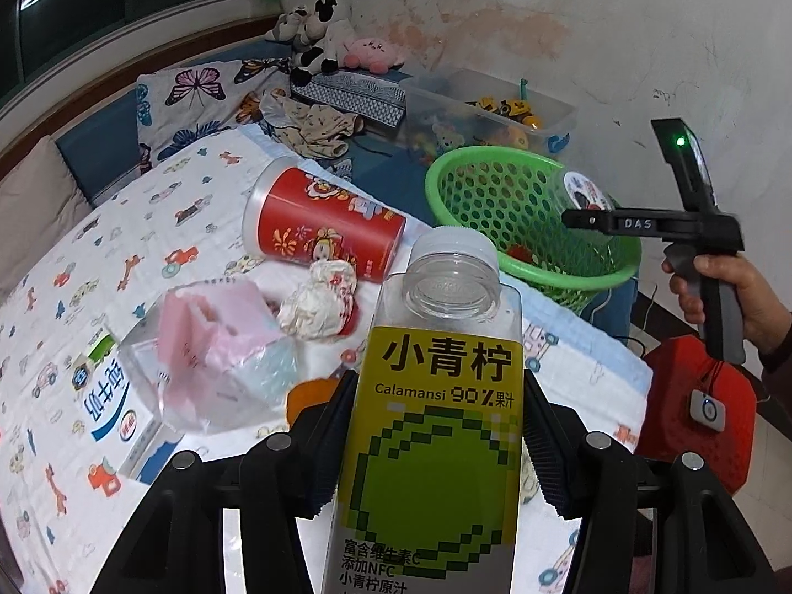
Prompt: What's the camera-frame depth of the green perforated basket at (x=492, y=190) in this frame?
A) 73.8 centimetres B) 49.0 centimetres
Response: B) 49.0 centimetres

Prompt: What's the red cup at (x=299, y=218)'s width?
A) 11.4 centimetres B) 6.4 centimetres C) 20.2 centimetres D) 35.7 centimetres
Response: B) 6.4 centimetres

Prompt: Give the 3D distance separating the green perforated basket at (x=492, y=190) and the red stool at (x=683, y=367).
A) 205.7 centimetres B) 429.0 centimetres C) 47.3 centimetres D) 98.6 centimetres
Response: C) 47.3 centimetres

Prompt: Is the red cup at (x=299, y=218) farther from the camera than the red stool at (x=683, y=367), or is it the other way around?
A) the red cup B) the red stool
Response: B) the red stool

